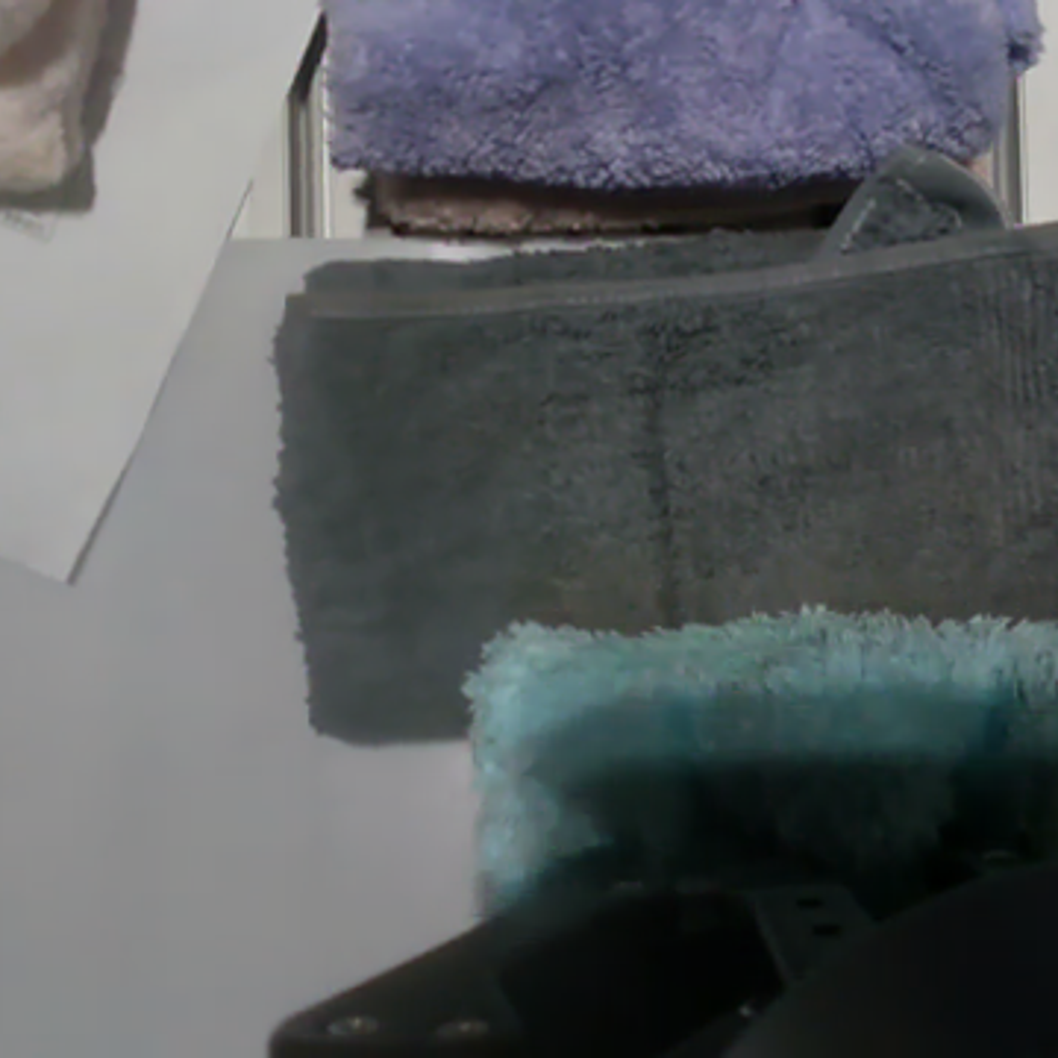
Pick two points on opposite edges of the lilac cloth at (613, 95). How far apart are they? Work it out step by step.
Real size ≈ 14.9 cm
Edges: (330, 95), (1006, 95)
Size in pixels = 1006 - 330 = 676 px
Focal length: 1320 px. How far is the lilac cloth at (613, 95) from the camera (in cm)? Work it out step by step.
Distance from the camera = focal length × real size / size in pixels = 1320 × 14.9 / 676 = 29.1 cm
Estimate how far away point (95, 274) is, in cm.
34.7
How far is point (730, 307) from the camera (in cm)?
30.4
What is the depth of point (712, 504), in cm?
30.8
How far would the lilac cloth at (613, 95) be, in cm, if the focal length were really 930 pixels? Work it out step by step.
Distance from the camera = focal length × real size / size in pixels = 930 × 14.9 / 676 = 20.5 cm
